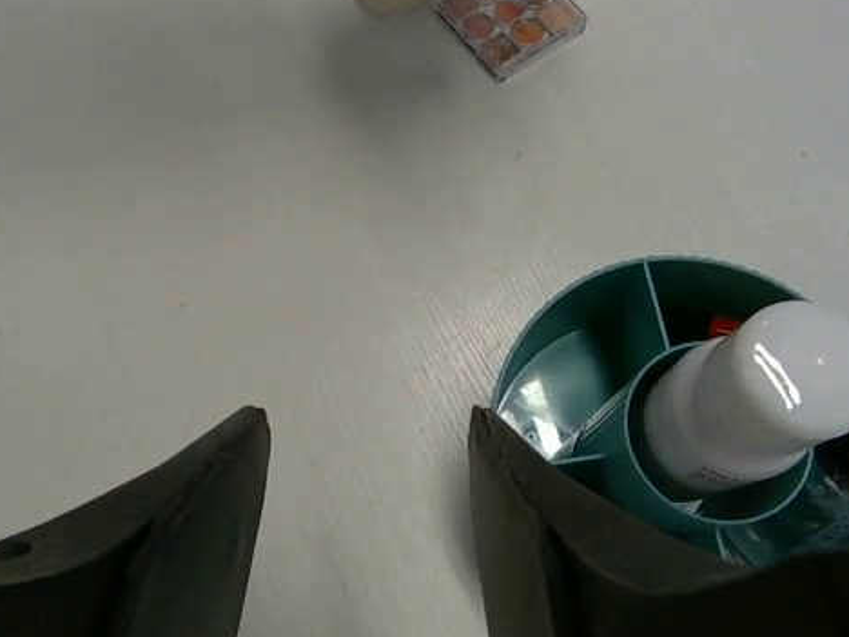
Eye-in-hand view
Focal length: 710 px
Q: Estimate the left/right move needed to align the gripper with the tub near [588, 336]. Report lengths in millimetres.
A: right: 96 mm
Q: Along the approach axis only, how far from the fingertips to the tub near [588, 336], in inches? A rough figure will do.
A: 5 in
